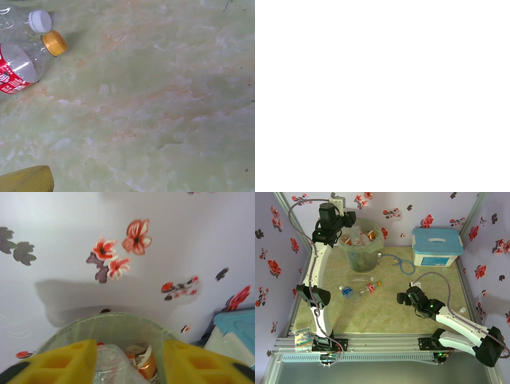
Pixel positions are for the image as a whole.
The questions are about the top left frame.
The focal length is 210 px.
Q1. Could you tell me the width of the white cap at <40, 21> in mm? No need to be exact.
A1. 32

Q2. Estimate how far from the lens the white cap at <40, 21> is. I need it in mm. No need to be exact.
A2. 302

